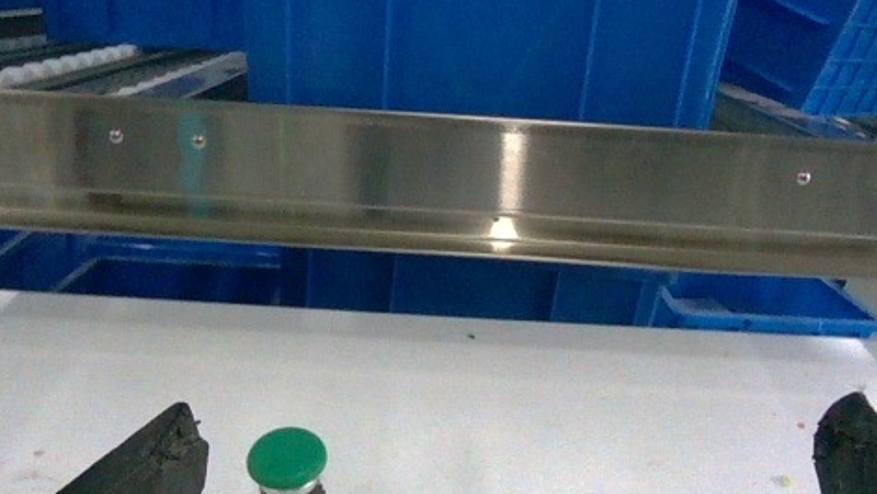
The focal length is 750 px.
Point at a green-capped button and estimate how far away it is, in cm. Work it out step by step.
Location: (287, 459)
Edges: (248, 458), (326, 458)
Span in the image = 326 - 248 = 78 px
Real span: about 3.7 cm
Depth = focal length * real span / span in the image = 750 * 3.7 / 78 = 35.6 cm
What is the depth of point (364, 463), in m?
0.458
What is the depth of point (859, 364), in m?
0.591
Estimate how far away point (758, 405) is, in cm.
53.5
